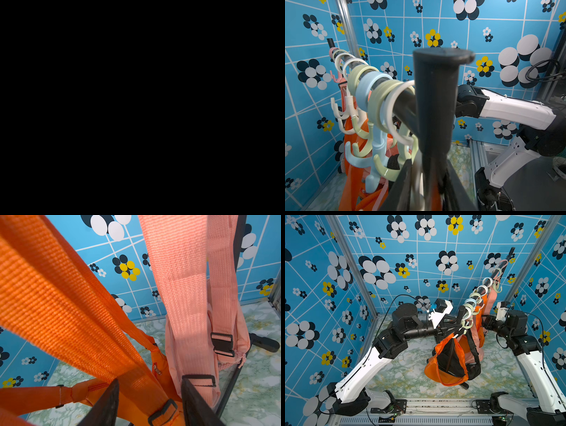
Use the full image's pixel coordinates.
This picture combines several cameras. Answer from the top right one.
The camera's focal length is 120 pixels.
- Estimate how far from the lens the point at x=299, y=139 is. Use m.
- 0.517 metres.
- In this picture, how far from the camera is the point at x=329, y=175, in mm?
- 672 millimetres.
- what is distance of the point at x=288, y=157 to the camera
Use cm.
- 49.1 centimetres.
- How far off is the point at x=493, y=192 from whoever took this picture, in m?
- 0.444 metres.
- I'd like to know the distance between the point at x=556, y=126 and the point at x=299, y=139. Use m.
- 0.892 metres.
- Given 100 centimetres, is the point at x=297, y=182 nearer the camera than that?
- Yes.
